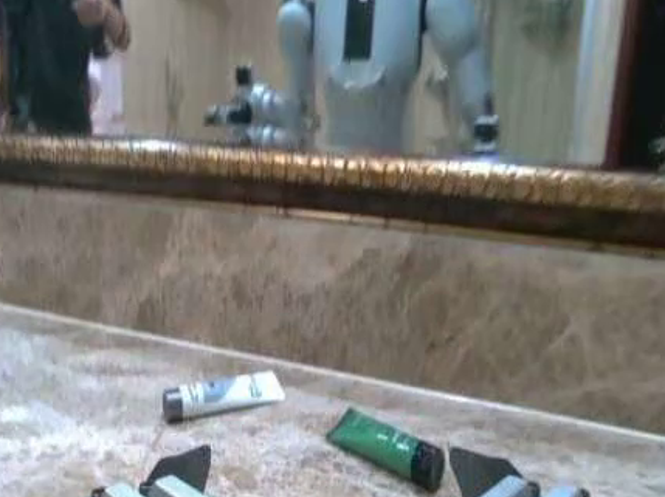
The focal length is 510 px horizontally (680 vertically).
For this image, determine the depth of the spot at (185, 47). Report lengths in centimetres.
249.4 centimetres
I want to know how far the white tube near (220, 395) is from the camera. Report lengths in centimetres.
43.9 centimetres
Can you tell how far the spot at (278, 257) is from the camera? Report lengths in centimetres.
52.4 centimetres
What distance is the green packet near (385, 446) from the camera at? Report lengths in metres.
0.382 metres
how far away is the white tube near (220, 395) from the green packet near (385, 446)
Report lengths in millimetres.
153 millimetres
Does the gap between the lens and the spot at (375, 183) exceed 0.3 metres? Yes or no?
Yes
